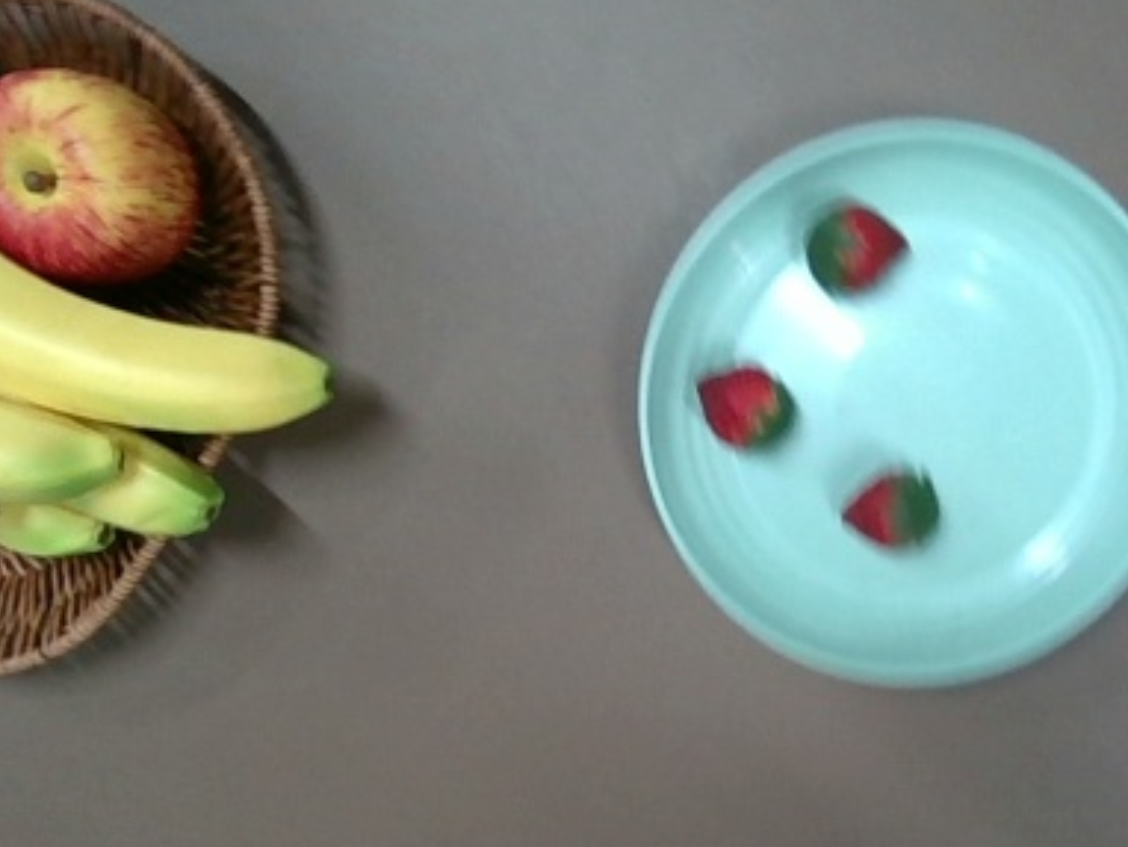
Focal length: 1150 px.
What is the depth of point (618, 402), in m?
0.45
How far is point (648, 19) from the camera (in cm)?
42.2
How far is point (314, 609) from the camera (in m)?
0.48
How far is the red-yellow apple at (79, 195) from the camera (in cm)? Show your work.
Physical span ≈ 6.9 cm
Edges: (79, 72), (79, 281)
Span in the image = 281 - 72 = 209 px
Depth = focal length * physical span / span in the image = 1150 * 6.9 / 209 = 38.0 cm
